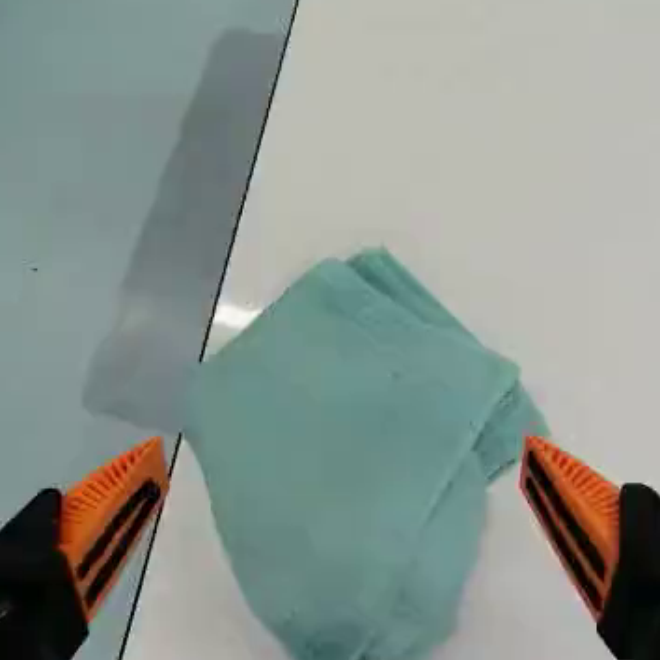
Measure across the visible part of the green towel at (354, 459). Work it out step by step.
Physical size ≈ 17.9 cm
Edge pixels: (242, 334), (463, 580)
Size in the image = √((463 − 242)² + (580 − 334)²) = 331 px
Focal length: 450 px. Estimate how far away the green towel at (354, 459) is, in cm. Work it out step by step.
Distance from the camera = focal length × physical size / size in the image = 450 × 17.9 / 331 = 24.3 cm
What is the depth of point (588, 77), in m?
0.31
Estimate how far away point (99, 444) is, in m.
1.08
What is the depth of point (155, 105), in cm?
126.0
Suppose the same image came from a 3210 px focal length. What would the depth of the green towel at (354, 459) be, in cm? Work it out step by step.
Distance from the camera = focal length × physical size / size in the image = 3210 × 17.9 / 331 = 173.6 cm
